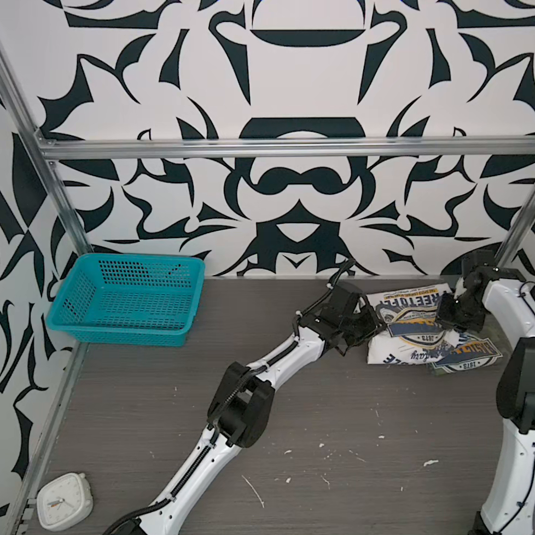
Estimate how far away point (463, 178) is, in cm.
104.2
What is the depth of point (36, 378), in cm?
96.4
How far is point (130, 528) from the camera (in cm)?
66.6
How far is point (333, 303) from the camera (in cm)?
87.5
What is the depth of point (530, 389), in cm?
58.3
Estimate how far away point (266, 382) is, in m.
0.70
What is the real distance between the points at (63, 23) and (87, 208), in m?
0.42
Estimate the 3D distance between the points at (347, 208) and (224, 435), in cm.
69.4
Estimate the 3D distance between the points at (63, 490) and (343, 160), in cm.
94.8
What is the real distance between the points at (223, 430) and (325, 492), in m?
0.29
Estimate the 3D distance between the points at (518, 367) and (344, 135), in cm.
64.8
